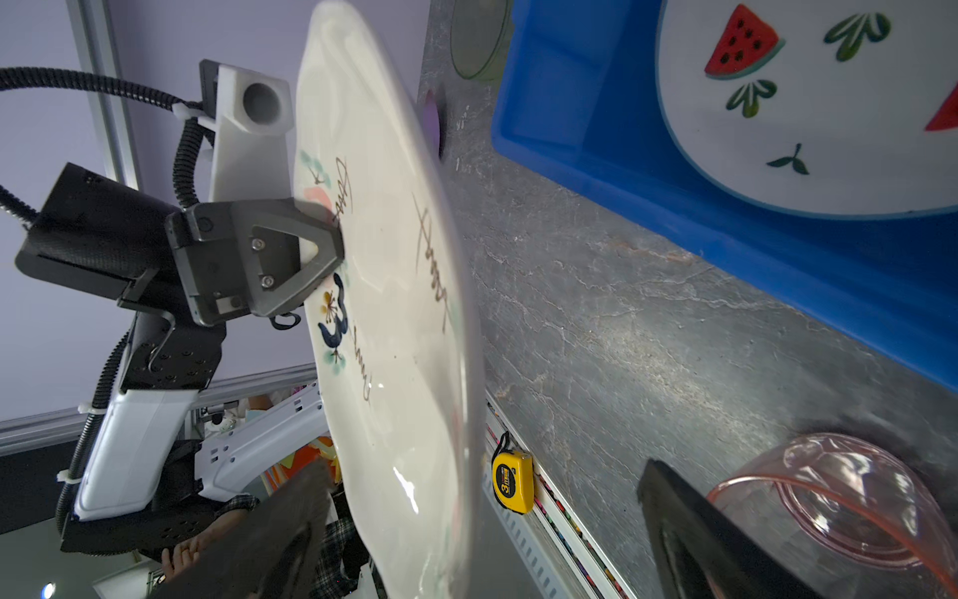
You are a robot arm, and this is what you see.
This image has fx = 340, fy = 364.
is the watermelon-print plate located at [809, 103] left of your jaws? (Y/N)
N.
From the camera's view, does the watermelon-print plate located at [809, 103] sit to the right or to the left of the green cup located at [480, 36]?
Right.
quick depth q: does the watermelon-print plate located at [809, 103] need to go farther from the cam or closer to the cam to get to the green cup located at [480, 36]?
Farther.
With this view, which vertical direction should the gripper go to line up with the watermelon-print plate located at [809, 103]?
Up.
